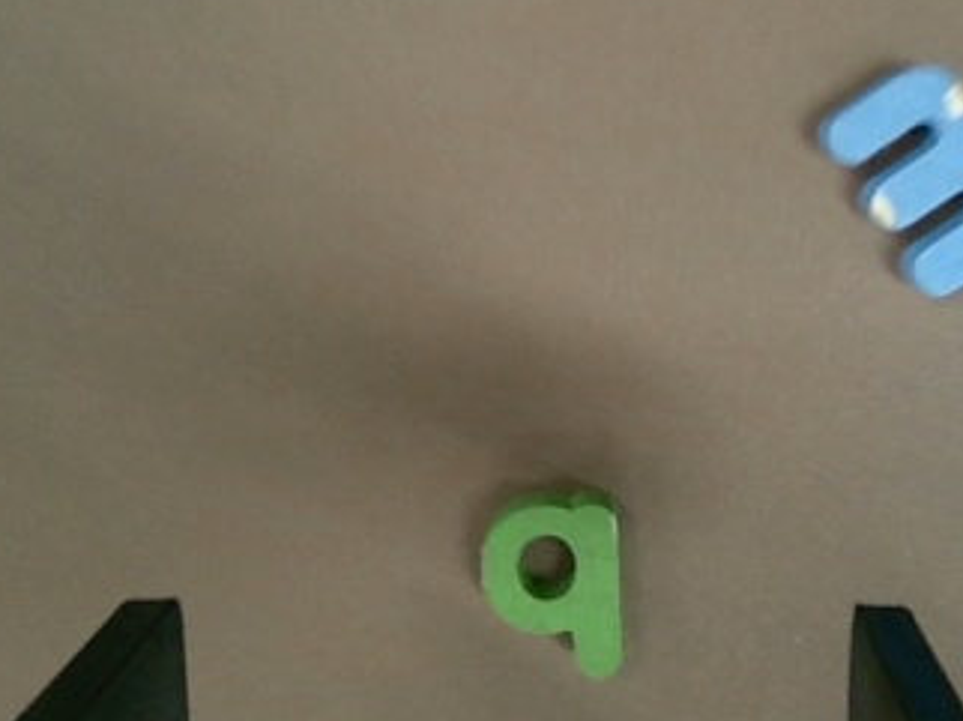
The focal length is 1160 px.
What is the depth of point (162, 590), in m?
0.207
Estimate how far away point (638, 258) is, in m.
0.202
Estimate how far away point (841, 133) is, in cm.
19.3
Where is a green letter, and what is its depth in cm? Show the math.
Position in the image: (575, 608)
Edge pixels: (482, 584), (617, 584)
Apparent size = 617 - 482 = 135 px
Actual size ≈ 2.3 cm
Distance = focal length · actual size / apparent size = 1160 · 2.3 / 135 = 19.8 cm
